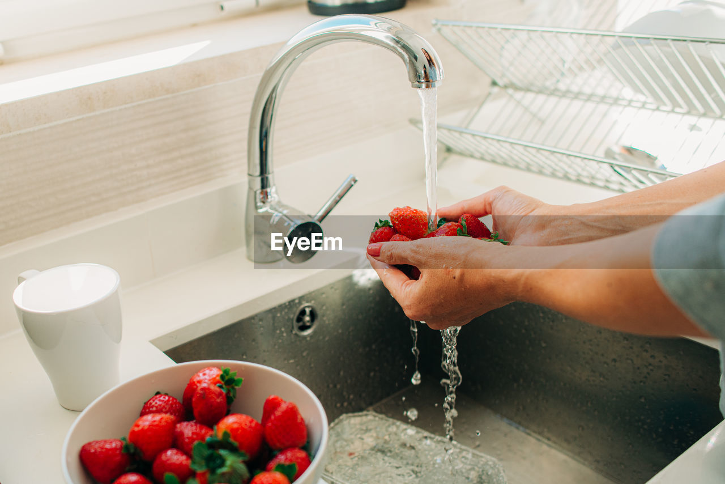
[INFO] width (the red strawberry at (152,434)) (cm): 3.3
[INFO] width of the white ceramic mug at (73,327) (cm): 7.4
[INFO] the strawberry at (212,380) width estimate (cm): 3.0
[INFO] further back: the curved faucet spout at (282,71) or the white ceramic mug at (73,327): curved faucet spout
